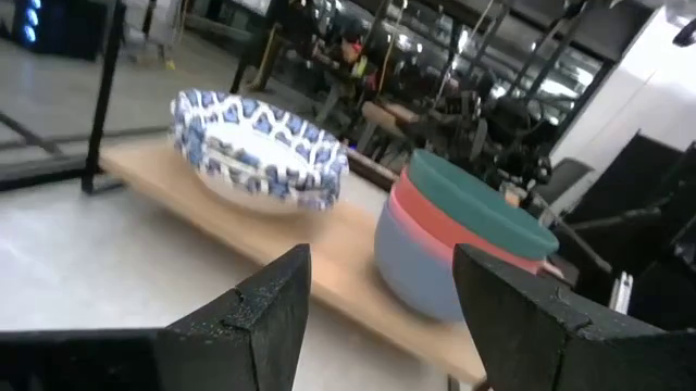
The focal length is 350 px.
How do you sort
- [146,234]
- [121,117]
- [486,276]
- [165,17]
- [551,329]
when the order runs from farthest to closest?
[165,17]
[121,117]
[146,234]
[486,276]
[551,329]

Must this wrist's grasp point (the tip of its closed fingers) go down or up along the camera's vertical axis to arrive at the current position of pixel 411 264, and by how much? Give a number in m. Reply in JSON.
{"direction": "down", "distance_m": 0.037}

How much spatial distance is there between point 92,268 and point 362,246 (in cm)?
24.8

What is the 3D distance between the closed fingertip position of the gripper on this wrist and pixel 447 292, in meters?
0.209

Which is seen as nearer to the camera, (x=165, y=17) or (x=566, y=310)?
(x=566, y=310)

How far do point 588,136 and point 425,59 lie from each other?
212.8 cm

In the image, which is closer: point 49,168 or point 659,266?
point 49,168

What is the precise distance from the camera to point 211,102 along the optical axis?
15.56 inches

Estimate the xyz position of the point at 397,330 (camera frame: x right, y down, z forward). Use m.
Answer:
(0.040, 0.114, 0.303)

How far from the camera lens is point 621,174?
3.332 meters

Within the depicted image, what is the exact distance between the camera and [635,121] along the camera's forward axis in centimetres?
380.9

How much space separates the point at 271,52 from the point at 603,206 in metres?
3.917

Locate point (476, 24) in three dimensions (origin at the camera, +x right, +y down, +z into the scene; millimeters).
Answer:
(1494, -2076, 4153)

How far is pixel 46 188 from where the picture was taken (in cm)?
30.6

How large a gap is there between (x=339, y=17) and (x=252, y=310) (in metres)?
4.333

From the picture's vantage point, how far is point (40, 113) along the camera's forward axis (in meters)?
1.861

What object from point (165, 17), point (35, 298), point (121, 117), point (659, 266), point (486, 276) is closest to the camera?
point (486, 276)

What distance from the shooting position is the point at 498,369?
0.267 feet

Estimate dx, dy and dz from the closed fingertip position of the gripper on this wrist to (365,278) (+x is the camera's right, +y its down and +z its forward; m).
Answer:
(0.004, 0.059, 0.236)

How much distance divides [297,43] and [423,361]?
4.199 metres

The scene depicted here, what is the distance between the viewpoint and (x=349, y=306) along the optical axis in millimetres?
306

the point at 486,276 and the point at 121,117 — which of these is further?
the point at 121,117

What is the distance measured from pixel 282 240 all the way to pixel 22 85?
2.598 meters

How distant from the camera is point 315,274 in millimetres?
308

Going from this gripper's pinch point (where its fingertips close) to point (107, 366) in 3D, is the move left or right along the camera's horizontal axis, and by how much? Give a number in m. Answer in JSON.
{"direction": "left", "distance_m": 0.035}

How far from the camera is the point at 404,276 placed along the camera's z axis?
1.015 feet

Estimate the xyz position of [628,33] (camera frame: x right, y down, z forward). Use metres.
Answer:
(3.154, -1.890, 3.965)
